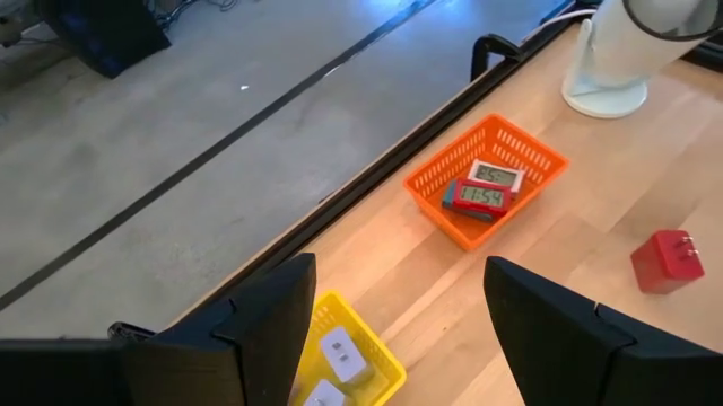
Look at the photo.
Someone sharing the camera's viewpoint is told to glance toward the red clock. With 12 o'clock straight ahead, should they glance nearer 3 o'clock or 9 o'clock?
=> 3 o'clock
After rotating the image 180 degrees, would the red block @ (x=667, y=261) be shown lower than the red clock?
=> No
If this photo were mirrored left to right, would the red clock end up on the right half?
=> No
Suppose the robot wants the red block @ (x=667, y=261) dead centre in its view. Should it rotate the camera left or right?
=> Right
